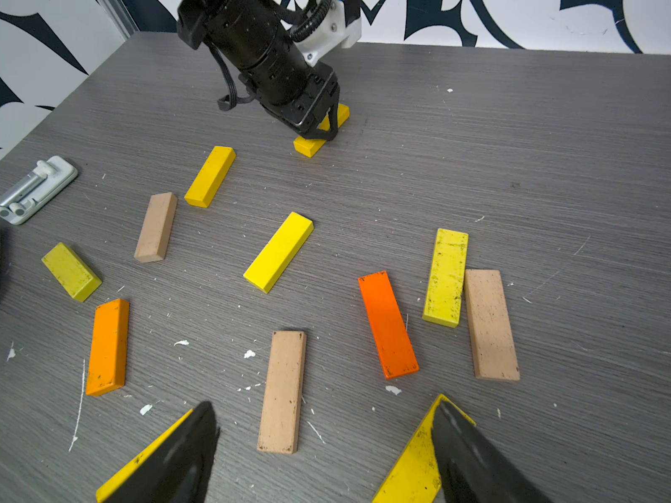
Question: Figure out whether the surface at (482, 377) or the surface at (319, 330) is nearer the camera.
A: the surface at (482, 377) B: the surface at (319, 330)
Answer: A

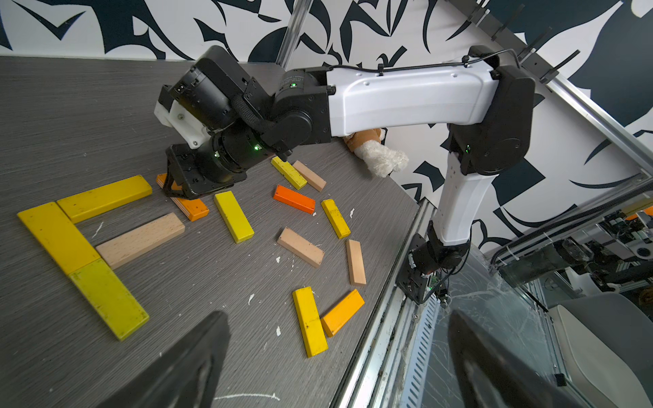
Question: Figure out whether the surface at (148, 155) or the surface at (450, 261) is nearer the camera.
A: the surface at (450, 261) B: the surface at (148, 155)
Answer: B

